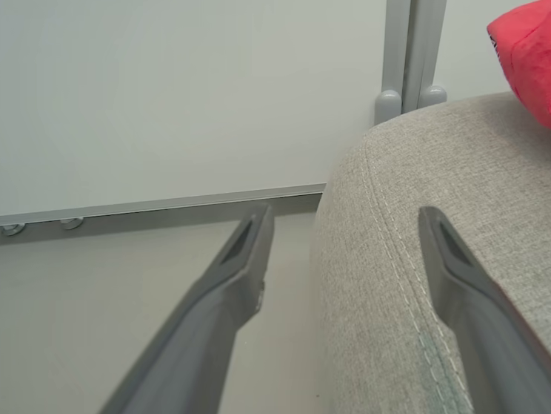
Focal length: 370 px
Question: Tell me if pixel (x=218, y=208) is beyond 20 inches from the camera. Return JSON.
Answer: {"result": true}

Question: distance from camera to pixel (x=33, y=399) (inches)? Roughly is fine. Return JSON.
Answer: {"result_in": 20}

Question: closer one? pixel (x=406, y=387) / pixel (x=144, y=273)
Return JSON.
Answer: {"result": "pixel (x=406, y=387)"}

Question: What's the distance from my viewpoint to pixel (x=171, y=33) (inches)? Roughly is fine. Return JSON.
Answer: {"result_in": 19}

